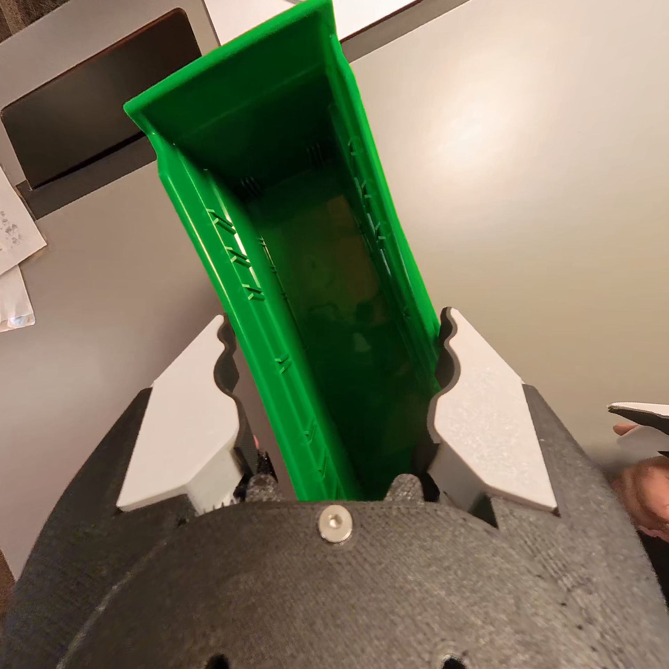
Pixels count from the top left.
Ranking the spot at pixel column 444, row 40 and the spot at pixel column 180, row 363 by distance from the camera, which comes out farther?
The spot at pixel column 444, row 40
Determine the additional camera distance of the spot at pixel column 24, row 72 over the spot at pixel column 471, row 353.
22.9 centimetres
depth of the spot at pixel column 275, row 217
22.2 centimetres
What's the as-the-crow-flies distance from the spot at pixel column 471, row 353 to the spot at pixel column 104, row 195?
43.0 centimetres
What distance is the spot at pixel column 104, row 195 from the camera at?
33.1 centimetres
